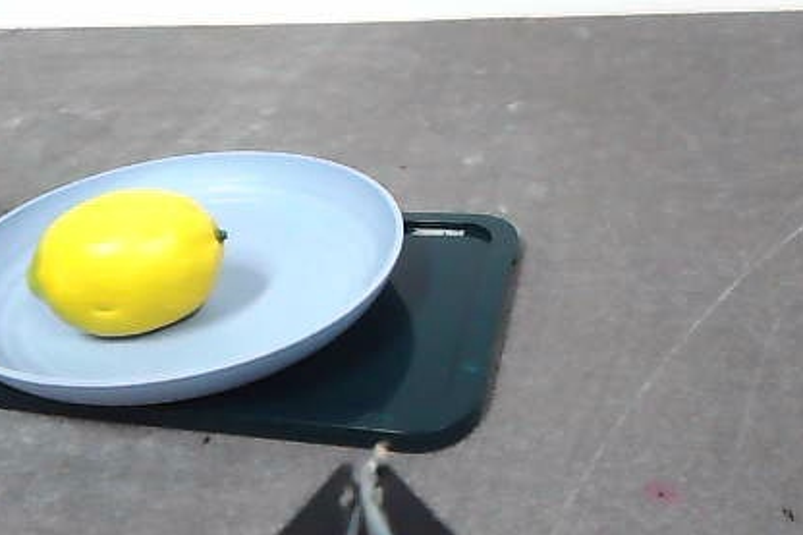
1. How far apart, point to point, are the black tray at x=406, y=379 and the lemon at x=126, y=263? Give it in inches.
The distance is about 4.6 in.
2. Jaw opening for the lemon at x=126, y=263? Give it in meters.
0.074 m, roughly.
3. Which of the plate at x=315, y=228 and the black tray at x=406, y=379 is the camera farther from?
The plate is the more distant one.
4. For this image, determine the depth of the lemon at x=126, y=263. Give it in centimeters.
Estimated at 33.6 cm.
